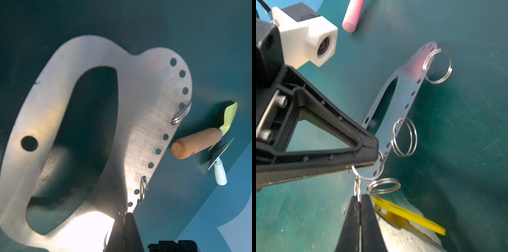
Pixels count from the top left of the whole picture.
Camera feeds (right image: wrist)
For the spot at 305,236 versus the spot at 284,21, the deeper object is the spot at 305,236.
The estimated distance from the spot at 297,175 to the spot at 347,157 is 2.8 centimetres.
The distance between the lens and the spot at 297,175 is 7.9 centimetres.
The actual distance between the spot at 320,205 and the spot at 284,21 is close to 18.2 centimetres.
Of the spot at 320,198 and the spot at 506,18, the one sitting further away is the spot at 320,198.
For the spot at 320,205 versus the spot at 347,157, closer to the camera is the spot at 347,157.
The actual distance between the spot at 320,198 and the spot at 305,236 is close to 4.1 centimetres.
